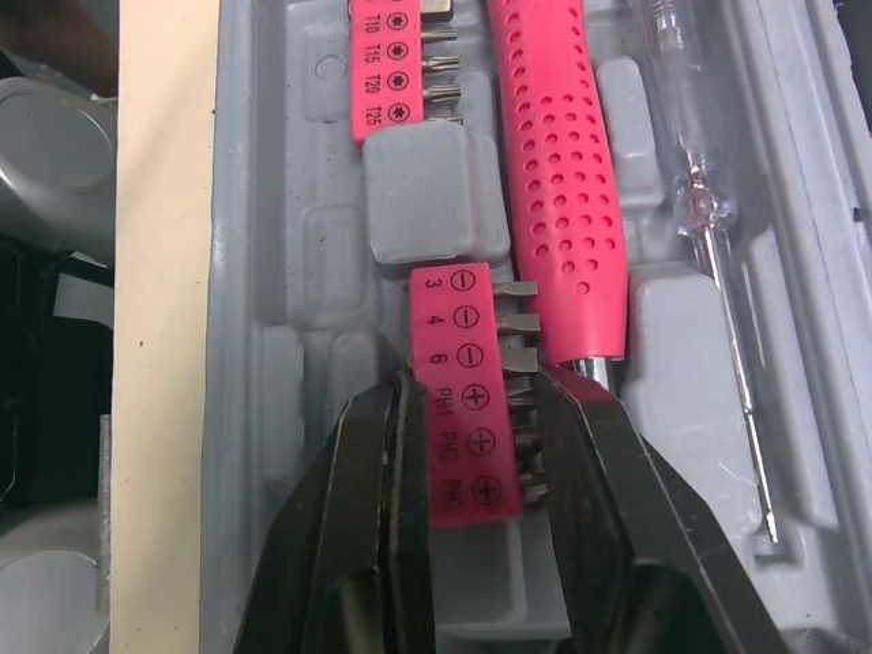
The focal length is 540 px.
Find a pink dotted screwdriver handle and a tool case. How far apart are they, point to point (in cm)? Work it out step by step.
Pink dotted screwdriver handle: at (567, 225), depth ≈ 10.6 cm
Tool case: at (324, 224), depth ≈ 12.3 cm
Difference across the image ≈ 5.2 cm
Depth difference = 12.3 − 10.6 = 1.7 cm
Straight-line distance = √(difference across the image² + depth difference²) = √(5.2² + 1.7²) = 5.5 cm
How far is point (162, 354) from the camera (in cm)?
12.6
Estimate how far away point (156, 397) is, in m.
0.123
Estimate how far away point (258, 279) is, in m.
0.112
